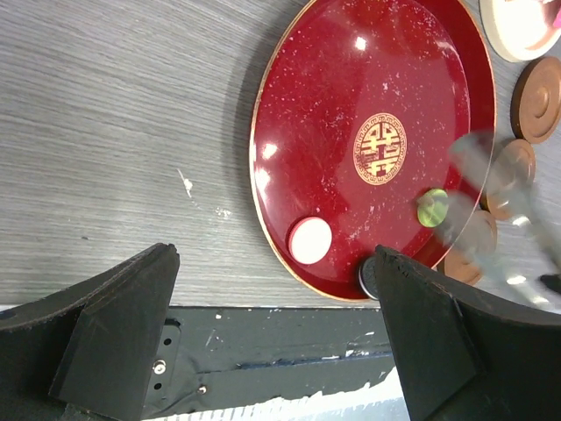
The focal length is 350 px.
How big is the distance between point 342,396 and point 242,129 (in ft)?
1.07

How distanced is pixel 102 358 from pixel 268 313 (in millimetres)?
248

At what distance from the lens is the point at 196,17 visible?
23.7 cm

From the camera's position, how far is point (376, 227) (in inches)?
14.21

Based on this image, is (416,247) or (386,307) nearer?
(386,307)

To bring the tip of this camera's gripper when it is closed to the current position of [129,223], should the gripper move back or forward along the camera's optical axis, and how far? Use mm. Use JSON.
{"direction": "forward", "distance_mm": 98}

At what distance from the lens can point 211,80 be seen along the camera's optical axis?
0.826ft

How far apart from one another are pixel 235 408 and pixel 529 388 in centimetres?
32.2

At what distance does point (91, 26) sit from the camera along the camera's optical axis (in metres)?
0.21

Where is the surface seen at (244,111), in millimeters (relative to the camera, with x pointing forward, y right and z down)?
(269, -28, -79)

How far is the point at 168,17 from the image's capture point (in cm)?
22.9

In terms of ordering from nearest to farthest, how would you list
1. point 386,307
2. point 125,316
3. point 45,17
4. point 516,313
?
point 516,313
point 125,316
point 386,307
point 45,17

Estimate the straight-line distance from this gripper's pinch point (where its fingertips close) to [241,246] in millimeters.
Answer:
150

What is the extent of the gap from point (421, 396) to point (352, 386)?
0.34 metres

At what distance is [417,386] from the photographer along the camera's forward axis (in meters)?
0.10

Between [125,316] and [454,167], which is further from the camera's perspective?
[454,167]

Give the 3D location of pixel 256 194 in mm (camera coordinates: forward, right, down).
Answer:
(260, -19, -14)

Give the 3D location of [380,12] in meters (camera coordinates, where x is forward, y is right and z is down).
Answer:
(0.301, 0.088, -0.176)

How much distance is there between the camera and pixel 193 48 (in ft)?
0.79

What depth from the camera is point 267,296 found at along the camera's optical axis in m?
0.32

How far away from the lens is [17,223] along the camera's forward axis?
0.706ft

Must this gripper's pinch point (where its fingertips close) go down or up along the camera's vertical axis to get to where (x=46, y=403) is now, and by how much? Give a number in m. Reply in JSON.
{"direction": "down", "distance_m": 0.021}

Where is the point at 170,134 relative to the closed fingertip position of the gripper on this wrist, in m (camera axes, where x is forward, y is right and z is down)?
(0.098, -0.076, -0.074)

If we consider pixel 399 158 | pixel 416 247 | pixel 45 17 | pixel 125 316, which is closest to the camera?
pixel 125 316

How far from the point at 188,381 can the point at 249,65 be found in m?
0.27

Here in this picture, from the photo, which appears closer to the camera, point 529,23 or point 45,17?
point 45,17

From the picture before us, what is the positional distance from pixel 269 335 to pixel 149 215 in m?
0.17
